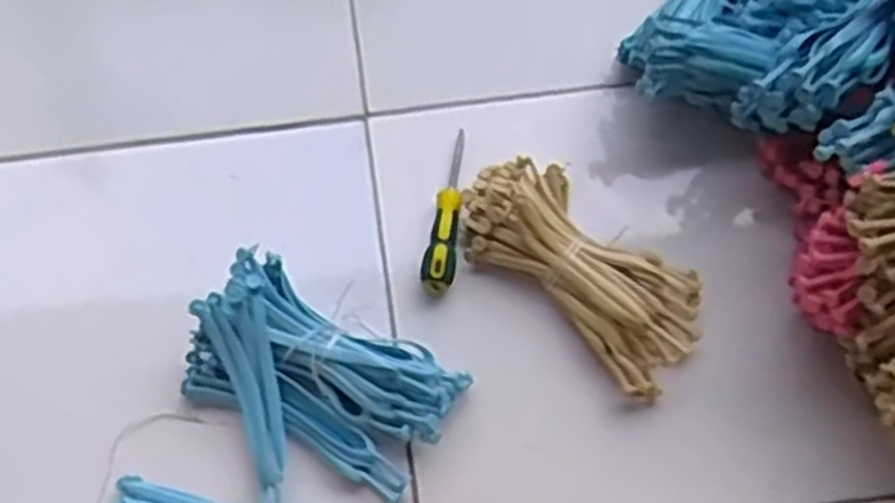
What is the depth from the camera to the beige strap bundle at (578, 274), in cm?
78.9
